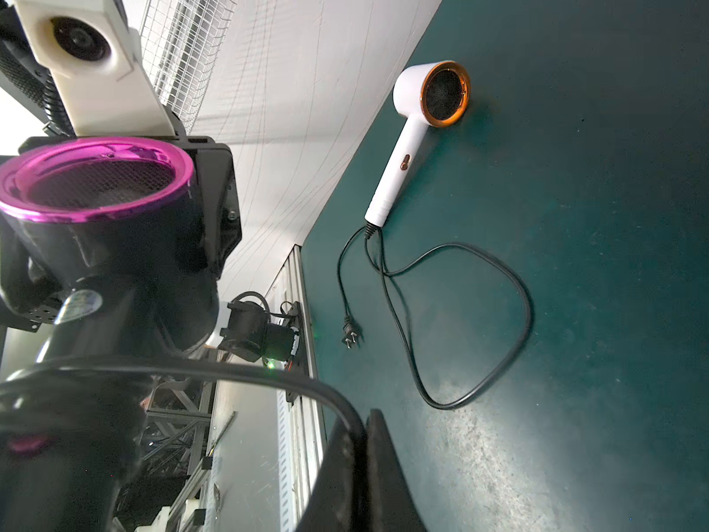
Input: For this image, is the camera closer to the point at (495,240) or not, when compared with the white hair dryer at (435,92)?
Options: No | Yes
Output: Yes
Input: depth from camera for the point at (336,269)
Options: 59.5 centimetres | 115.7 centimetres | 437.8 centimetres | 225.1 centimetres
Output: 59.5 centimetres
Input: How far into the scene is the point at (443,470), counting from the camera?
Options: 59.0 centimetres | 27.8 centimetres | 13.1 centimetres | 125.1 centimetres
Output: 27.8 centimetres
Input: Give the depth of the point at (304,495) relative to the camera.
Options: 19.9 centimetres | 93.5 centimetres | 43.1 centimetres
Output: 43.1 centimetres
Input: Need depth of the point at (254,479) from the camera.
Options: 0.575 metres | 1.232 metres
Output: 0.575 metres
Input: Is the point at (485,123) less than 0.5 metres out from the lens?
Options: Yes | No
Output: Yes
